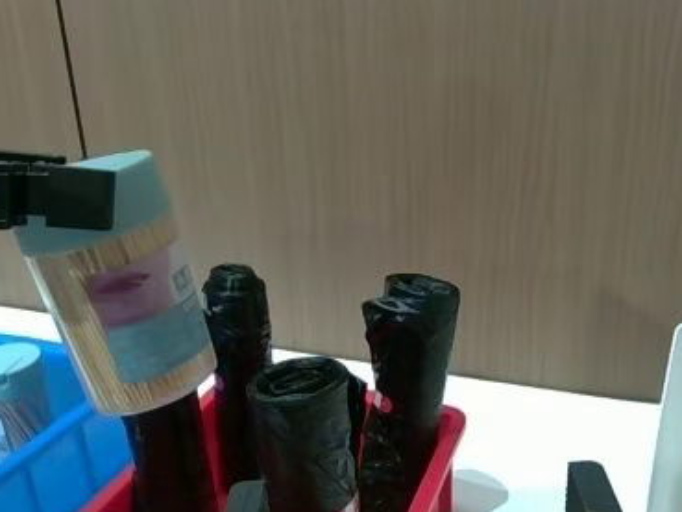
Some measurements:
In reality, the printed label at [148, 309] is 3.2 cm wide.
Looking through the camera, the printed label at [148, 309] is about 23.6 cm away.
